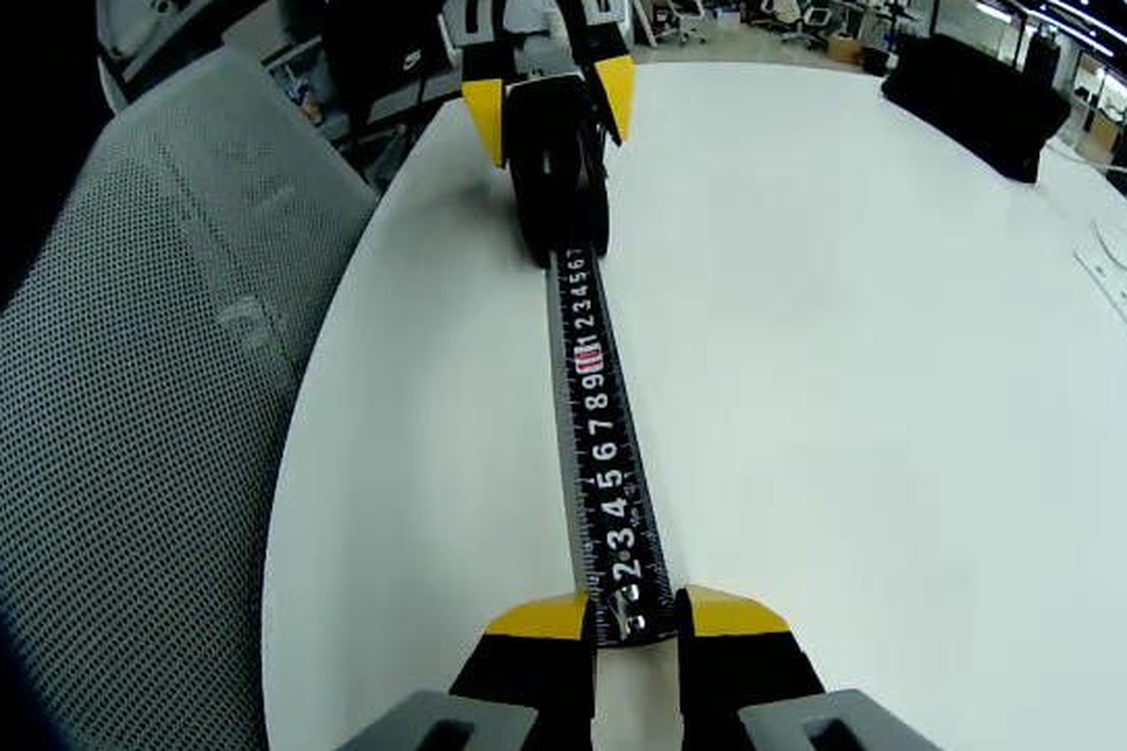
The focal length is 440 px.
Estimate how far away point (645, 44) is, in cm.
315.2
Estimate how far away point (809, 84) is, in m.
0.42
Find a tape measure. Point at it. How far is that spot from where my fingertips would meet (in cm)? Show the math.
Where the fingertips would meet: at (637, 588), depth ≈ 12.5 cm
Tape measure: at (618, 552), depth ≈ 12.8 cm
Forward = object depth - fingertip depth = 12.8 - 12.5 = 0.3 cm
Right of the fingertips ≈ -0.6 cm
Down from the fingertips ≈ -1.1 cm
Straight-line distance = sqrt(forward^2 + right^2 + down^2) = sqrt(0.3^2 + (-0.6)^2 + (-1.1)^2) = 1.3 cm
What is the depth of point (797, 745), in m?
0.04
